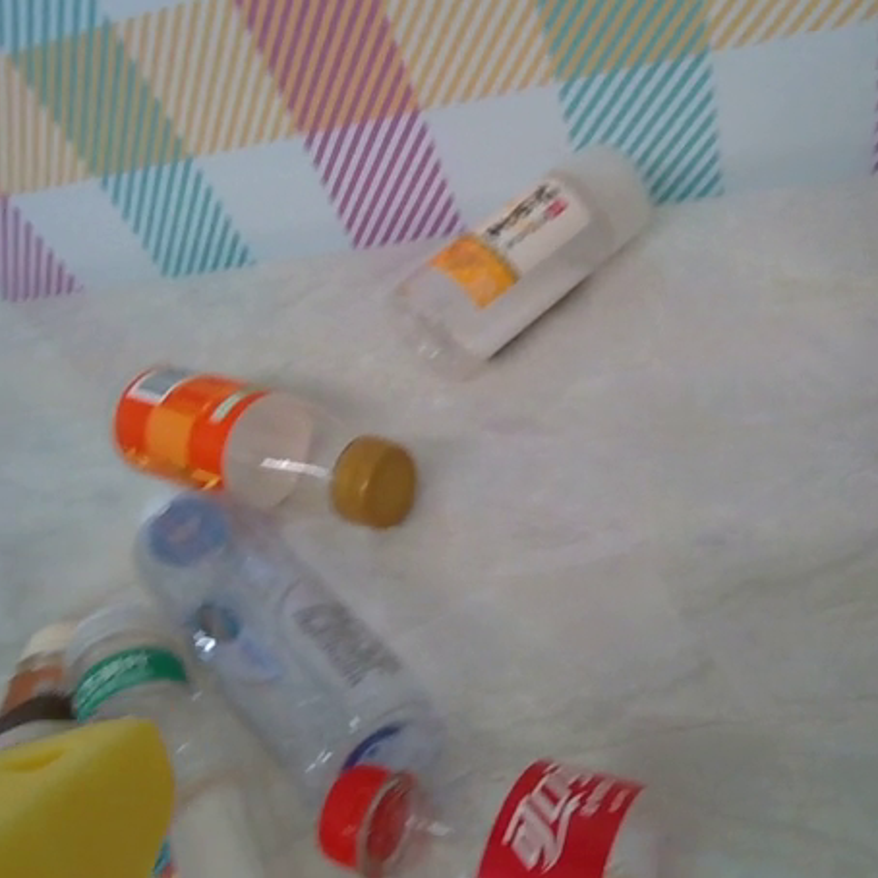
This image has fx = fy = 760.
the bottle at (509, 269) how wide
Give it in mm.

55mm

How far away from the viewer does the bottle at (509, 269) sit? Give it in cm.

38.0cm

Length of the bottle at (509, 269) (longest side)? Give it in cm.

15.7cm

